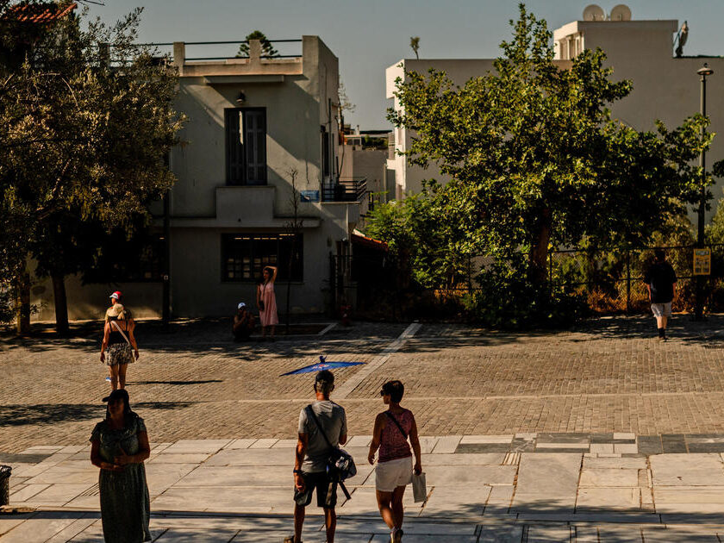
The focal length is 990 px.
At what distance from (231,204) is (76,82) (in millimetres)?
7382

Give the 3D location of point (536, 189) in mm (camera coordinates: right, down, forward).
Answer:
(3523, -1661, 19996)

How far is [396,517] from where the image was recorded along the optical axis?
329 inches

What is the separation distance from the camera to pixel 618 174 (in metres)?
20.4

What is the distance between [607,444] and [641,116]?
107ft

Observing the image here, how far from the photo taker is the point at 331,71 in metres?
29.0

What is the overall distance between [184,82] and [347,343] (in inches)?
383

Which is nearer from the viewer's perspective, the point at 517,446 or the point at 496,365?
the point at 517,446

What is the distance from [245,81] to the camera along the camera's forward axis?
26.4m

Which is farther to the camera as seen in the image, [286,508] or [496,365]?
[496,365]

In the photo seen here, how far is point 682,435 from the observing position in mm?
11948

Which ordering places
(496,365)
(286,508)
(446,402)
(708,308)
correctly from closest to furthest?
(286,508), (446,402), (496,365), (708,308)

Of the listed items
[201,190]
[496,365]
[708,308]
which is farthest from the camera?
[201,190]

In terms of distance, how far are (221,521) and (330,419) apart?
6.22 feet

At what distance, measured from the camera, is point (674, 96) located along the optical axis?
138 feet

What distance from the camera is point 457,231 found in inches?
864

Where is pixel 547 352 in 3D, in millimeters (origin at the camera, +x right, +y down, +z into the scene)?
(3518, 1543, 18762)

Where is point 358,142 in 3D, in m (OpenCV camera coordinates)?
(-0.23, -7.57, 58.42)

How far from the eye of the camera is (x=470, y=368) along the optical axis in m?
17.7

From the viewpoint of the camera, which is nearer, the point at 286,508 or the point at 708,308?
the point at 286,508

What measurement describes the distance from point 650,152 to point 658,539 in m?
13.8

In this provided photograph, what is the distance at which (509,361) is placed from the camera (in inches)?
713

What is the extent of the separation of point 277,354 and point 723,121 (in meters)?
29.9
